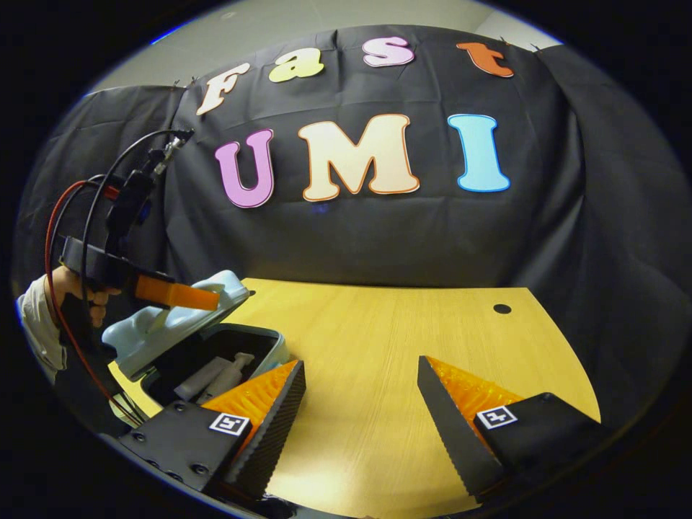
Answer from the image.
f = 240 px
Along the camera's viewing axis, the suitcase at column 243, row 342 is 0.460 meters out.
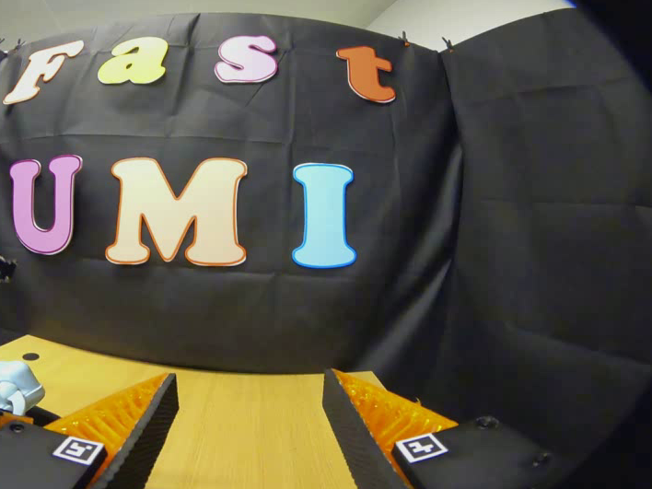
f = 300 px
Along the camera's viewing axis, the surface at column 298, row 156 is 0.796 meters out.
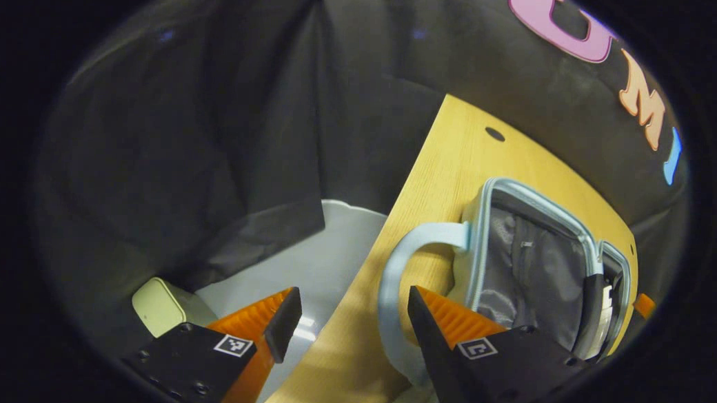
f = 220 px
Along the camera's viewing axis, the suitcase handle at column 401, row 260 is 0.156 meters out.
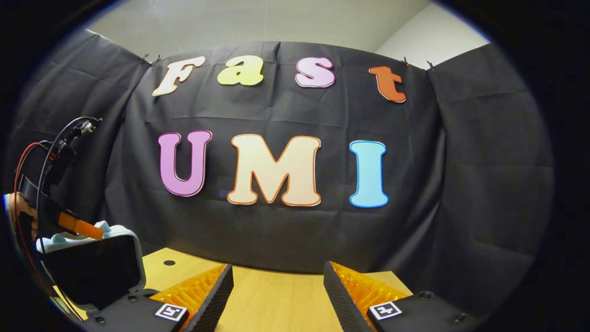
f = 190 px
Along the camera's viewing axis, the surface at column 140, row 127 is 0.711 meters out.
